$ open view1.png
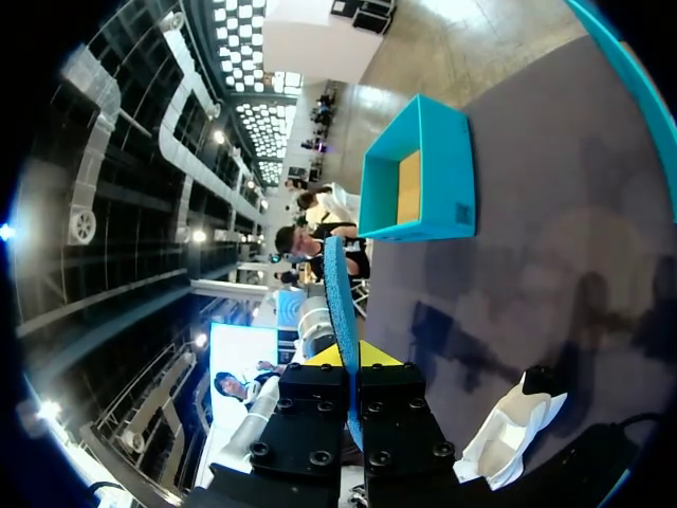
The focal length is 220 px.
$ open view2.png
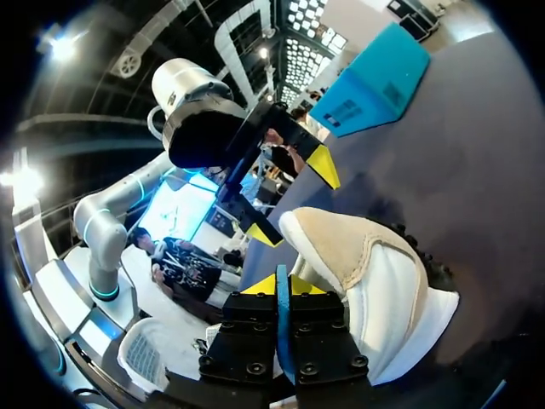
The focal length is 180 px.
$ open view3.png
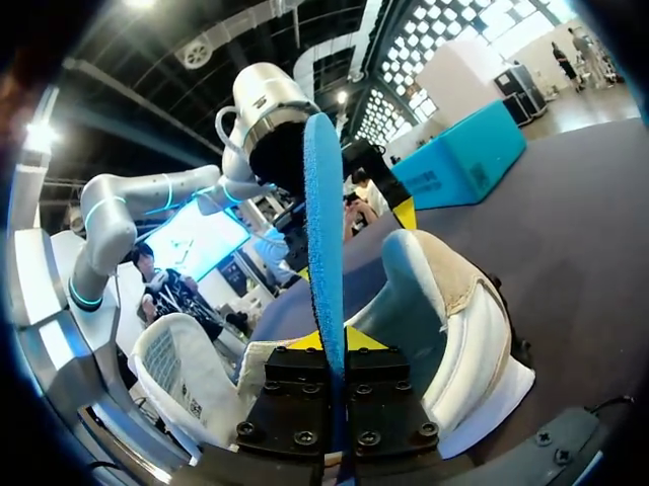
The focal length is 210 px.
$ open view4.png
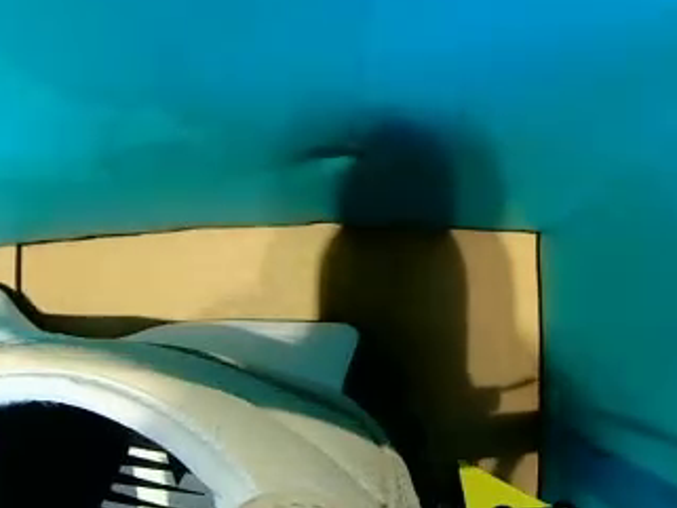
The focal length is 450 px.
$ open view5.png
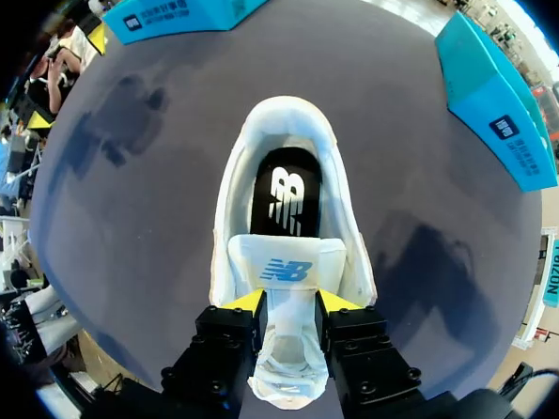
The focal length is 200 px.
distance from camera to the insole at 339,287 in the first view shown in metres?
about 0.09 metres
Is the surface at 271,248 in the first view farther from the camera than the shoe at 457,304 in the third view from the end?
yep
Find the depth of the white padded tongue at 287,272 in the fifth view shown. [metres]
about 0.11 metres
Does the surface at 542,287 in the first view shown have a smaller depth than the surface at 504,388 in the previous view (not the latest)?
nope
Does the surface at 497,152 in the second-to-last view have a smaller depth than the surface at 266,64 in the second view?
yep
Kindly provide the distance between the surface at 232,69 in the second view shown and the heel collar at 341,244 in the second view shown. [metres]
about 7.51 metres
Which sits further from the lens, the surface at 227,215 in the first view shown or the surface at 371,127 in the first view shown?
the surface at 227,215 in the first view shown
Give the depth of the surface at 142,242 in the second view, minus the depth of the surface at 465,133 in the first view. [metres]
0.86 metres
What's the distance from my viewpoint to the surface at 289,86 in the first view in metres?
about 5.31 metres
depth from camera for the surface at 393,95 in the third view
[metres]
about 5.76 metres
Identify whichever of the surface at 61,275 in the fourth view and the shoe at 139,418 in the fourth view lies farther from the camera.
the surface at 61,275 in the fourth view
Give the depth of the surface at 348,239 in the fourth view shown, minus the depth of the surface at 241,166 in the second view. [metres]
-0.04 metres
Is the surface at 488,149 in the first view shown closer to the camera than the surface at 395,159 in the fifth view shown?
nope
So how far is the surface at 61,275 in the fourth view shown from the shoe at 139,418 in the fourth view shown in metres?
about 0.11 metres
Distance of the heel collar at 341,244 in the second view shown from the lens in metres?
about 0.07 metres
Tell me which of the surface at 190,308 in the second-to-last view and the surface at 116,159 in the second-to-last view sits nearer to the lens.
the surface at 116,159 in the second-to-last view
